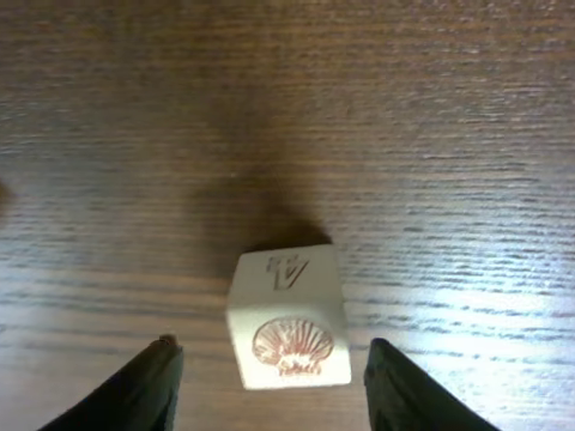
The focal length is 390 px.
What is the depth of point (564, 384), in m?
0.138
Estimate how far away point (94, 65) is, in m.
0.108
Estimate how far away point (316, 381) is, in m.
0.106
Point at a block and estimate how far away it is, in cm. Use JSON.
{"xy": [286, 316], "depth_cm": 9.8}
